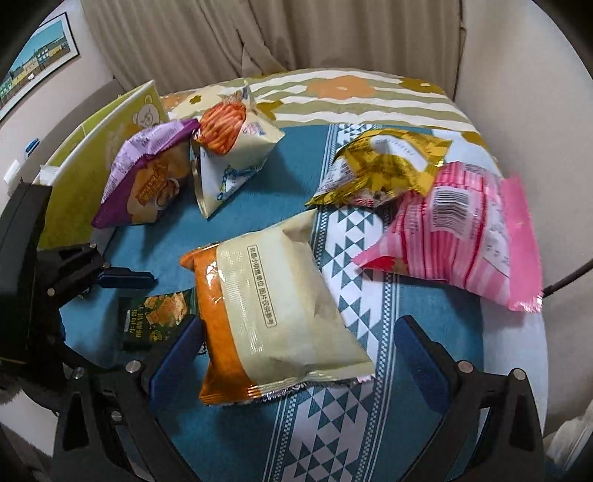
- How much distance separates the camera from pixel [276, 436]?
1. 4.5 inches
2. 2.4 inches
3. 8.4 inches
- 1
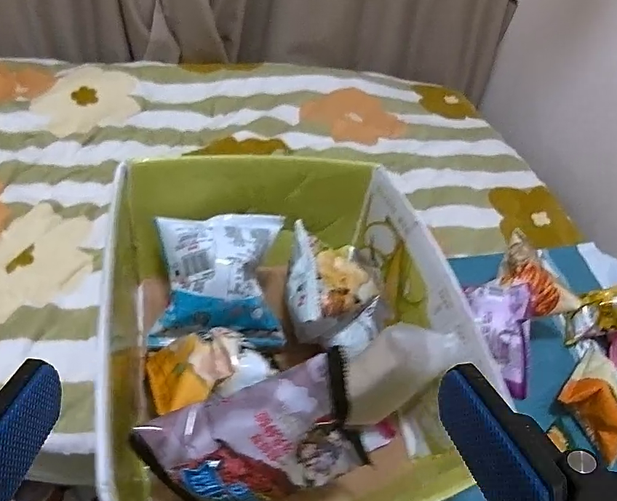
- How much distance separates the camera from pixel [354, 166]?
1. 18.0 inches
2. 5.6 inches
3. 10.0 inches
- 1
